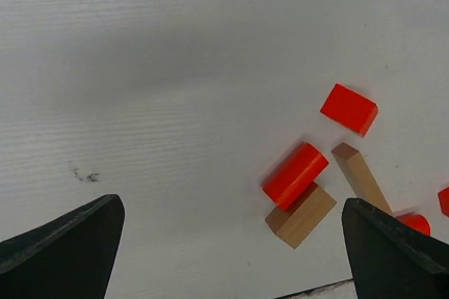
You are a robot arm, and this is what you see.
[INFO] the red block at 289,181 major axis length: 1.9 inches
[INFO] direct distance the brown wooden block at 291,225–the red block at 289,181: 1.4 inches
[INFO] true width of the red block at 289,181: 1.0 inches
